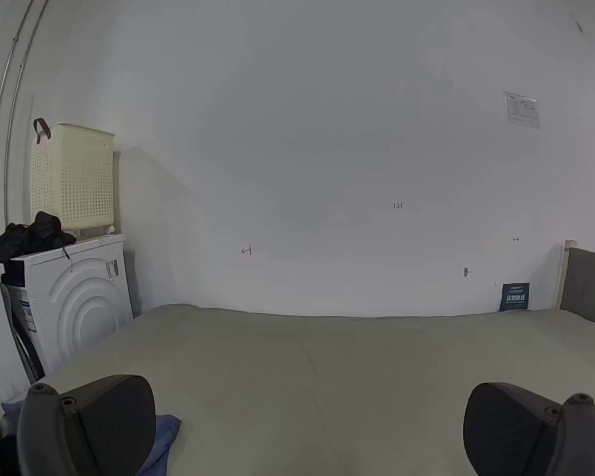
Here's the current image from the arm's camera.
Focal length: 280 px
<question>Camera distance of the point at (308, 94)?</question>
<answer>42.3 inches</answer>
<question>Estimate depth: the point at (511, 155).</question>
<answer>38.9 inches</answer>
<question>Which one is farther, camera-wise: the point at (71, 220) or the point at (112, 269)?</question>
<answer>The point at (112, 269)</answer>
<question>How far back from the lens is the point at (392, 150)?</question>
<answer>41.8 inches</answer>
